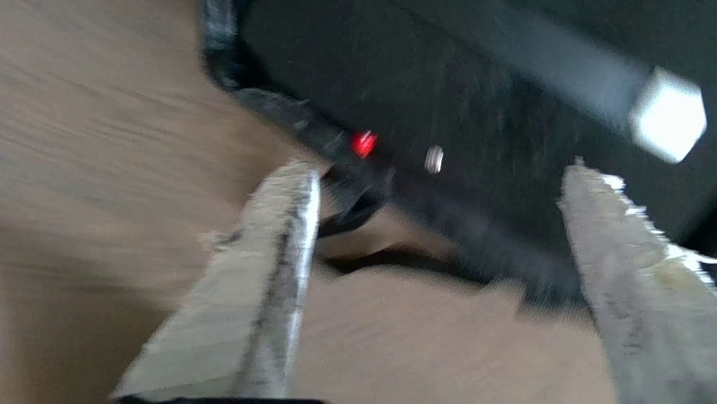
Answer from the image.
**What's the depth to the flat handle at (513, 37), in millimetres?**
206 millimetres.

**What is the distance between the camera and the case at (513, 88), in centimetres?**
21.6 centimetres.

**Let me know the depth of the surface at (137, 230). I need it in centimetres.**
49.5 centimetres.

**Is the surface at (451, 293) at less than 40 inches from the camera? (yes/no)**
Yes.

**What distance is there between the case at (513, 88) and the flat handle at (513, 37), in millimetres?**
23 millimetres.

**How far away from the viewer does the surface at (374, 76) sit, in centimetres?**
23.2 centimetres.

